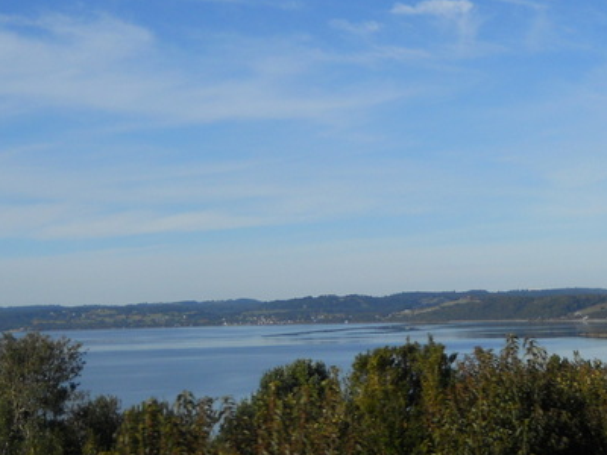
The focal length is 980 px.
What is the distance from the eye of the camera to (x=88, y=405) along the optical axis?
144ft

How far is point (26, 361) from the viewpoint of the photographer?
142 ft

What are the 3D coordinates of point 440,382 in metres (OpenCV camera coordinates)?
(3.59, 4.03, 25.77)

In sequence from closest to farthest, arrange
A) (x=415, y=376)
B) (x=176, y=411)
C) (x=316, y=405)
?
(x=176, y=411)
(x=316, y=405)
(x=415, y=376)

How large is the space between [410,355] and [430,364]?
15.9 ft

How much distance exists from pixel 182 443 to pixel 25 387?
34558 millimetres

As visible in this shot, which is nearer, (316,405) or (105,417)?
(316,405)

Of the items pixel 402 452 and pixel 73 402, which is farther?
pixel 73 402

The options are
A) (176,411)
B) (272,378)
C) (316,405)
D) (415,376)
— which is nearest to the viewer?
(176,411)

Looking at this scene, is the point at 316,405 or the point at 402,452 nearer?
the point at 316,405

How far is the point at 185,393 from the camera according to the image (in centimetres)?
1048

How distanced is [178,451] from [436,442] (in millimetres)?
6082

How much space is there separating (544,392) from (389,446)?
4.43 m

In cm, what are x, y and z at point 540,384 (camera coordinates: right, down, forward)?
(361, 238, 1500)

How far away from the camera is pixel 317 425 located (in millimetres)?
10788

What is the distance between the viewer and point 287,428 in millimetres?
9945

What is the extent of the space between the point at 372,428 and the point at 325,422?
244 inches

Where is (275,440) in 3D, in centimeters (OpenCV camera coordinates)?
(-26, 199, 940)

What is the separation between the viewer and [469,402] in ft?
48.3

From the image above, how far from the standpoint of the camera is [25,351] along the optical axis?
43.9 meters

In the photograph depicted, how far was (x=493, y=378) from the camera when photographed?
1499 centimetres

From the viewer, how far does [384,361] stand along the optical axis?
102 feet

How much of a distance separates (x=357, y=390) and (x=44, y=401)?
22575 mm
